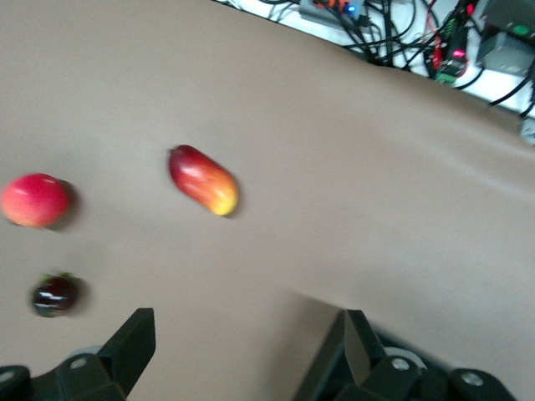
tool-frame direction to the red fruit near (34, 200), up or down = up
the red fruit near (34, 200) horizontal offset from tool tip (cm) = 32 to the left
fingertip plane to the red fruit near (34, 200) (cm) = 29
